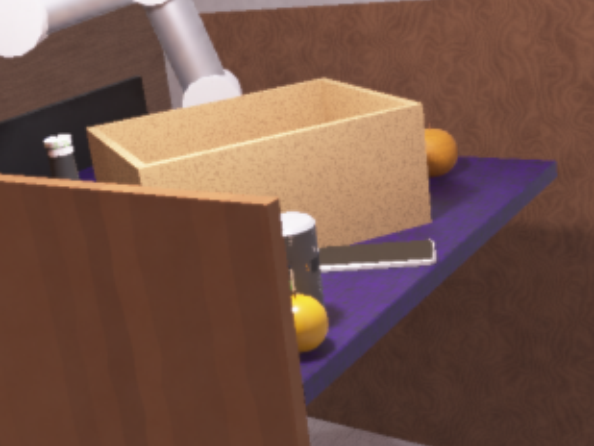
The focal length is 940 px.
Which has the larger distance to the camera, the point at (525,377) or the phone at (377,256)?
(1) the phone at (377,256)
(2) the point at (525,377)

2

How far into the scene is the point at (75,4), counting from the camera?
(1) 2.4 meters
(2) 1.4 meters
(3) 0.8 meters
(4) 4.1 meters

2

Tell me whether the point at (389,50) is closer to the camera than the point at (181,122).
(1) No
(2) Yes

1

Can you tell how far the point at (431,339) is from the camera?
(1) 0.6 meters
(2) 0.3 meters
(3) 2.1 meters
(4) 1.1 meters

3

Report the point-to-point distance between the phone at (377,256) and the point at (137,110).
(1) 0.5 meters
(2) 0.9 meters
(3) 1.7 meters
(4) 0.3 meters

2

